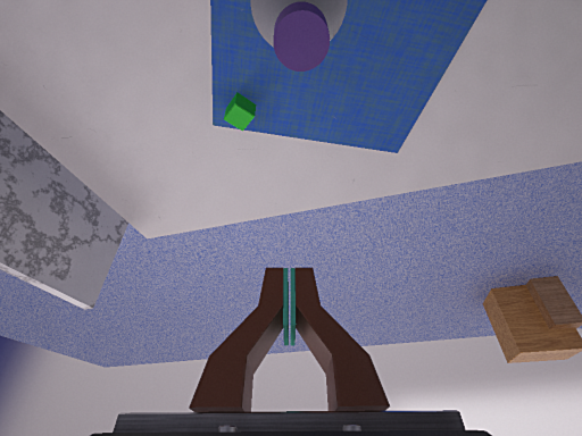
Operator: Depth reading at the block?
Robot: 37.7 cm
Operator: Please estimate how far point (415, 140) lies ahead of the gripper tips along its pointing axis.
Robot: 32.2 cm
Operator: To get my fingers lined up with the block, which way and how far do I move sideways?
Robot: left: 6.1 cm
